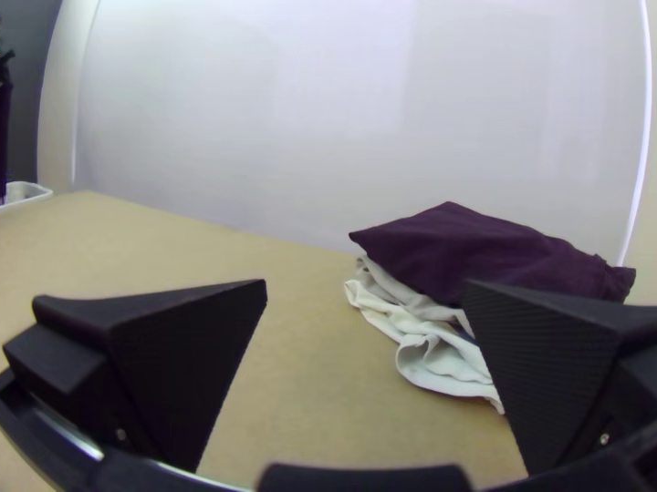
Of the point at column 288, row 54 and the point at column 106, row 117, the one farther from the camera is the point at column 106, row 117.
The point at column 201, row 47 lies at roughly 66.5 centimeters from the camera.
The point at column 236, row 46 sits 64.0 centimeters from the camera.
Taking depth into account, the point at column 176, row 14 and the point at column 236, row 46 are 29.4 centimeters apart.
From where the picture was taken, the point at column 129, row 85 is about 76.7 centimeters away.
